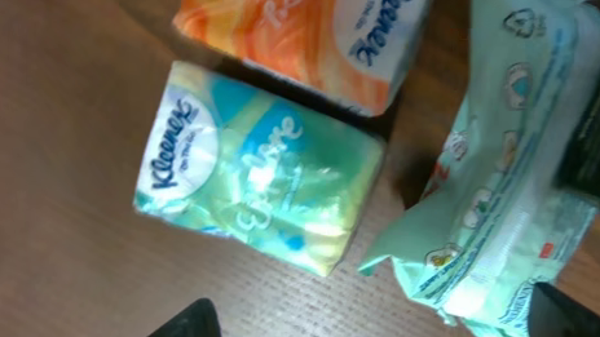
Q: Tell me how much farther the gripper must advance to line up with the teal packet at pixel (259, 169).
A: Looking down the gripper's axis, the fingertips are behind the teal packet at pixel (259, 169) by 0.048 meters.
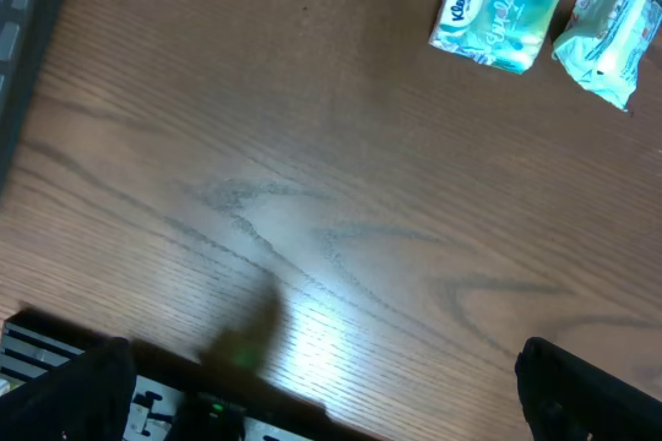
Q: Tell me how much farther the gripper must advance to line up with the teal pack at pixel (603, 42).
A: Looking down the gripper's axis, the fingertips are behind the teal pack at pixel (603, 42) by 0.210 meters.
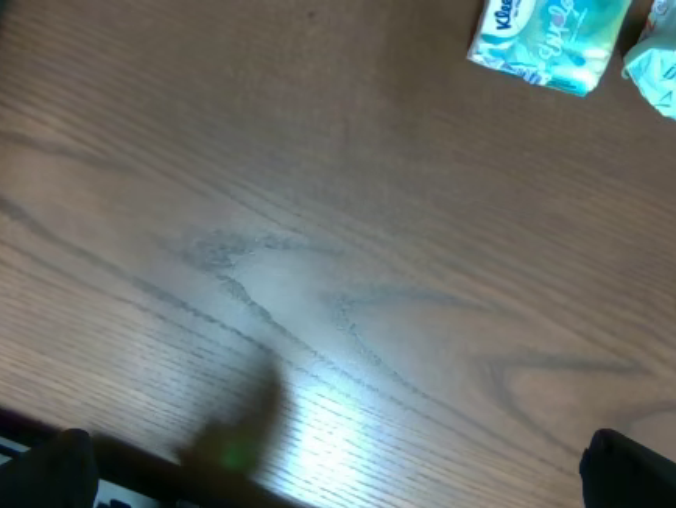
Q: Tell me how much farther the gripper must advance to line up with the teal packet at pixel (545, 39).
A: Looking down the gripper's axis, the fingertips are behind the teal packet at pixel (545, 39) by 0.228 meters.
